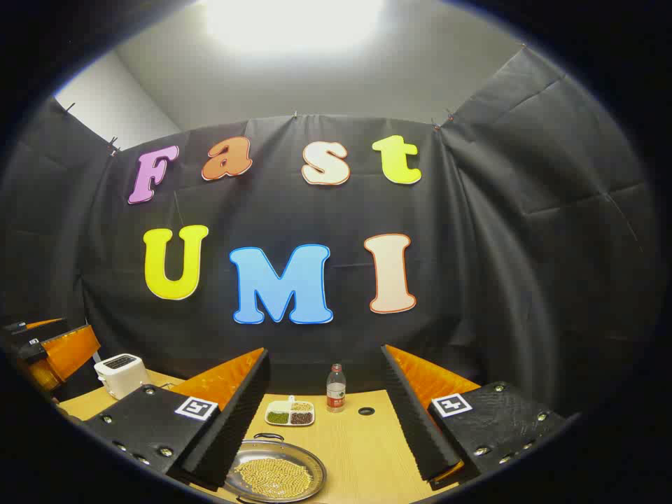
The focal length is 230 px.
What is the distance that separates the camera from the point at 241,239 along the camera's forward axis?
71.8 centimetres

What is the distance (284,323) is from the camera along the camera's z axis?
0.71 metres

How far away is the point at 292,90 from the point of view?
1.43 m

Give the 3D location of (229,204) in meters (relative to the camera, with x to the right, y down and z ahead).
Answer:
(-0.382, -0.197, 0.725)

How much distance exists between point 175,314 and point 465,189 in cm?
124.5

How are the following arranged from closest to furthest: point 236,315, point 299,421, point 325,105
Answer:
point 299,421 → point 236,315 → point 325,105

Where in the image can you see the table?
[361,448]

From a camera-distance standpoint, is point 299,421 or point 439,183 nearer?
point 299,421

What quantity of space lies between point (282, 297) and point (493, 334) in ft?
2.39

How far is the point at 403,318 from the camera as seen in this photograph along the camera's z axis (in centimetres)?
72.7

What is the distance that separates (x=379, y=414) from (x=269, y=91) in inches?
97.68

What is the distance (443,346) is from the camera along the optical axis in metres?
0.71

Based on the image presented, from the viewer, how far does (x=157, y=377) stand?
1.878 feet

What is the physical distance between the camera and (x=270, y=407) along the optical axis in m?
0.56

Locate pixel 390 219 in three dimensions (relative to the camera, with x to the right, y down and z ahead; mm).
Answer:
(189, -126, 742)

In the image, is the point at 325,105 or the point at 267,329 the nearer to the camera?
the point at 267,329

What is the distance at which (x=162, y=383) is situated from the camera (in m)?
0.57

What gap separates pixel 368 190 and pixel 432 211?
0.25m
